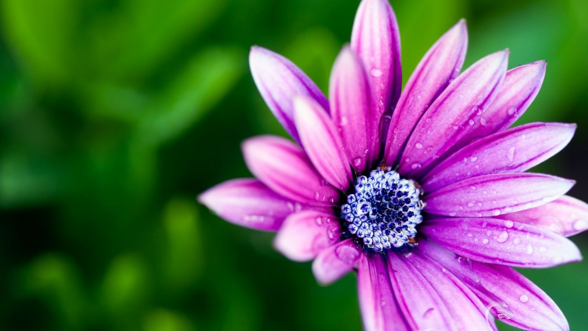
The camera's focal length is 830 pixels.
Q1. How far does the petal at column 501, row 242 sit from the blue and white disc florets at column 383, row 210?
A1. around 22 millimetres

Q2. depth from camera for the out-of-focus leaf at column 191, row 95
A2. around 175 millimetres

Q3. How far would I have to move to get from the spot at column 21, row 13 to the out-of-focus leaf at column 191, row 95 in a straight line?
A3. around 41 millimetres

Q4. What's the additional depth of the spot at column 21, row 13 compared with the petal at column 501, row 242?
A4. around 53 millimetres

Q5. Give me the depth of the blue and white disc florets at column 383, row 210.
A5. around 138 millimetres

